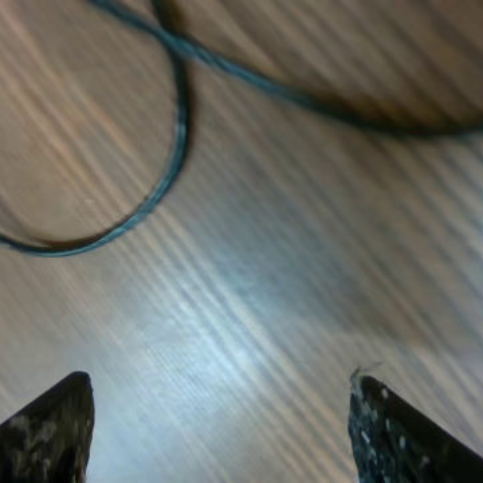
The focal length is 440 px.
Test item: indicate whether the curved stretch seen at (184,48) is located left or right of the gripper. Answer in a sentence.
The lateral correction needed for the curved stretch seen at (184,48) is to the left.
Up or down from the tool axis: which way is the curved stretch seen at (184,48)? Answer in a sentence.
For pointing at the curved stretch seen at (184,48), the required vertical shift in gripper coordinates is up.
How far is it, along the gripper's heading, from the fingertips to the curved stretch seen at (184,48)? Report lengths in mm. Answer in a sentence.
The approach depth from the fingertips to the curved stretch seen at (184,48) is about 93 mm.
